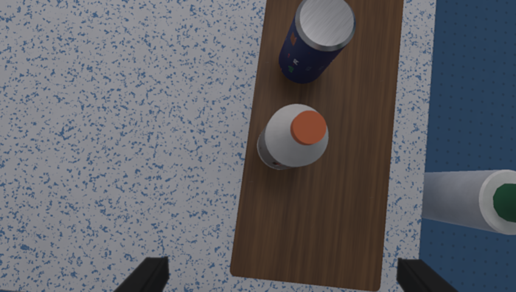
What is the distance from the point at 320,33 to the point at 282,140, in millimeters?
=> 122 mm
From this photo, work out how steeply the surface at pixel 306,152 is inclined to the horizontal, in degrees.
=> 59°
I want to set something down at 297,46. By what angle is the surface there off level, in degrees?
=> 90°
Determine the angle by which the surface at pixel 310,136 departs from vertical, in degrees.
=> 90°
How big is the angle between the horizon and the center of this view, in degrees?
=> 82°
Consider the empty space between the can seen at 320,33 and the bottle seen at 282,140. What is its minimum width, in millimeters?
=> 59 mm
